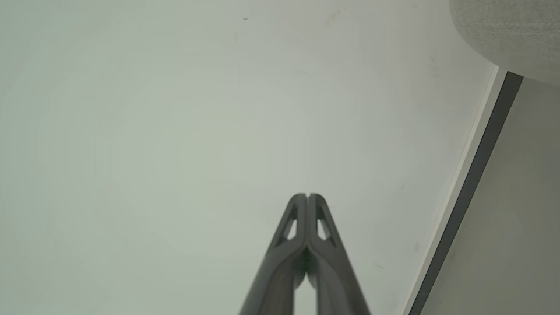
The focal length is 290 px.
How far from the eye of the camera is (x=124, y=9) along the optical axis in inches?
21.79

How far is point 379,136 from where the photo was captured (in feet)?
2.072

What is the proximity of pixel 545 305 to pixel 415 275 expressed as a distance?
1.260ft

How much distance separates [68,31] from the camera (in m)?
0.570

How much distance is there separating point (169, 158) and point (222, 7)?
1.094 feet

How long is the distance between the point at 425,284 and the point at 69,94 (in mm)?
1034

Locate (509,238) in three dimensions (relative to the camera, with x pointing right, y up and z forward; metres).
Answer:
(0.502, -0.176, 0.554)

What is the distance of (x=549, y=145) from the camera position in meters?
0.484

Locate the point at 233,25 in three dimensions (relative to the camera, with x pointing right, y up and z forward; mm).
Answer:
(-83, 240, 556)

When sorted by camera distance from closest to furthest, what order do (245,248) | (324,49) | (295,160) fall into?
(324,49) < (295,160) < (245,248)

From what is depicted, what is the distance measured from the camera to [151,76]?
23.57 inches

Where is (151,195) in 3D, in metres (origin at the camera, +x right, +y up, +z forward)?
(-0.305, -0.091, 0.710)

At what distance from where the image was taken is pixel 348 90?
0.594 metres

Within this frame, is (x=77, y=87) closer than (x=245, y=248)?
Yes

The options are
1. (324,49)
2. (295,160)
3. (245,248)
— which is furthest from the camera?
(245,248)

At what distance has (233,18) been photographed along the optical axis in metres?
0.551

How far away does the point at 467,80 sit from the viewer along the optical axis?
57.5 cm

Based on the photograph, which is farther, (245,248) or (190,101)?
(245,248)

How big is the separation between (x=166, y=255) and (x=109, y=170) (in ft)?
0.891

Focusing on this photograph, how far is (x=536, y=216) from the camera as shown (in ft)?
1.611

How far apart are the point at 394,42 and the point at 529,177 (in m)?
0.390

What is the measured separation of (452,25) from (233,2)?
1.359 ft

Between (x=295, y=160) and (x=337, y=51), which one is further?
(x=295, y=160)
